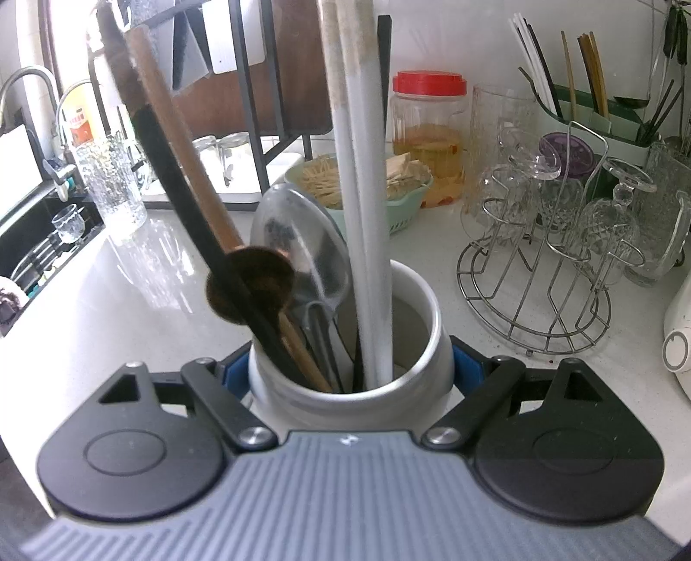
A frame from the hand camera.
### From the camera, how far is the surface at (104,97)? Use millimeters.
The depth is 338 millimeters.

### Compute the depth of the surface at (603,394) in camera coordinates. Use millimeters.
About 60 millimeters.

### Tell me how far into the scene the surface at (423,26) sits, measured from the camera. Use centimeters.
Close to 33.8 centimeters.

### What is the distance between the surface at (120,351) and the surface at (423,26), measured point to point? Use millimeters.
It's about 533 millimeters.

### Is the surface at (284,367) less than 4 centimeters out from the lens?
Nope.

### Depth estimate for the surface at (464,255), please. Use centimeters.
About 32.5 centimeters from the camera.

